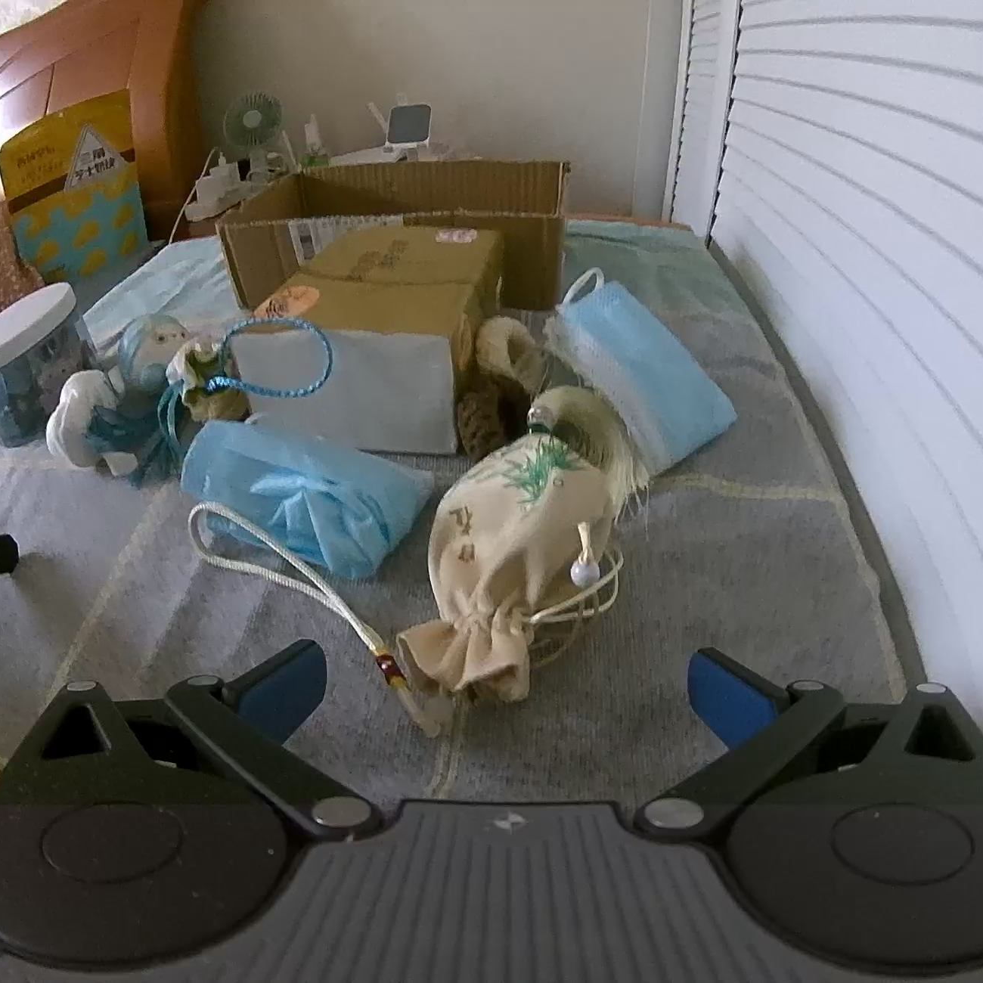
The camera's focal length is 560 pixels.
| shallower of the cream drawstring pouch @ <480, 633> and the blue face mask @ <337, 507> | The cream drawstring pouch. |
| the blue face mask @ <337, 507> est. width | 4 cm. |
